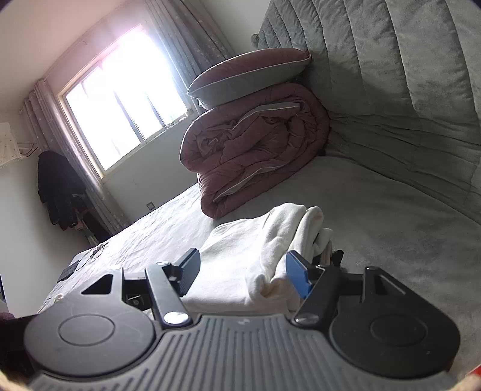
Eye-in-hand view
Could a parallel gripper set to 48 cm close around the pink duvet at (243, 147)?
Yes
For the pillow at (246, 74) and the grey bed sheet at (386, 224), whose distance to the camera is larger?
That would be the pillow.
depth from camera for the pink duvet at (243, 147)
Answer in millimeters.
Close to 694 mm.
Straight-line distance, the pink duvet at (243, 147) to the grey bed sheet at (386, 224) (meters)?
That's roughly 0.500 m.
